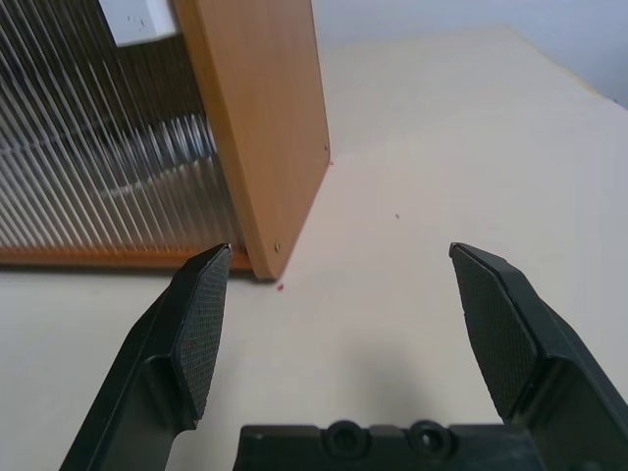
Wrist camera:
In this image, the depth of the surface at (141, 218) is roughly 8.2 in.
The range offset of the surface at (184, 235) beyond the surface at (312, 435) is 5.8 in.
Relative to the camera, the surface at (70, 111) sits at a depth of 7.0 in.
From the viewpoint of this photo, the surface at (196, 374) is 3.0 in away.
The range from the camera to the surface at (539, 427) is 2.8 in.
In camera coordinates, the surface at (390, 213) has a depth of 9.7 in.
